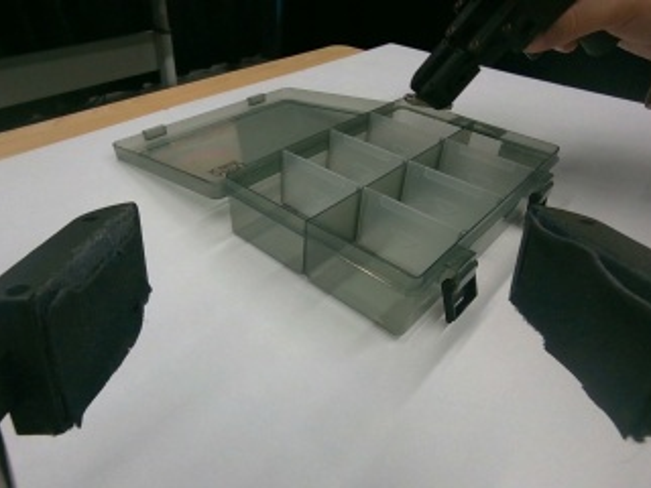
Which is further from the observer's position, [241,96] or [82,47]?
[82,47]

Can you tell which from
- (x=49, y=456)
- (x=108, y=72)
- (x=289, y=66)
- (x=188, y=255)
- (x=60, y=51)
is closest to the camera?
(x=49, y=456)

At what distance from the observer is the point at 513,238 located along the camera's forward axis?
29.8 centimetres

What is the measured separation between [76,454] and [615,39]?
1.334ft

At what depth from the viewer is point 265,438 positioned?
17.5cm

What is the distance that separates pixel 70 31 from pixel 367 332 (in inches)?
76.75

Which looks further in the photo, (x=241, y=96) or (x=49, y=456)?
(x=241, y=96)

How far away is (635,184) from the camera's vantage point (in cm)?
37.4

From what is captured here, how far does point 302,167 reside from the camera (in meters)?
0.279

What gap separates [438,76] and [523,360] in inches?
7.98

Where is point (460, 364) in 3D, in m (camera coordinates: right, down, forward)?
(0.064, 0.057, 0.212)

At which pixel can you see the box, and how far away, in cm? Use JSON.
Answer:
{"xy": [377, 204], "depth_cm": 25.2}

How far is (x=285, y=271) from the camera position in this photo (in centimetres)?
25.5

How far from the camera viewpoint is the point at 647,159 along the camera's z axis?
0.415 m

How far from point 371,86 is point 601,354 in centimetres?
48.9

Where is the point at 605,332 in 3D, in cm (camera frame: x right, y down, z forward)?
(4.7, 1.5, 7.7)

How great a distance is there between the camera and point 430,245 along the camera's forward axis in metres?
0.241

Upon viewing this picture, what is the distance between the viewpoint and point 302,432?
179mm
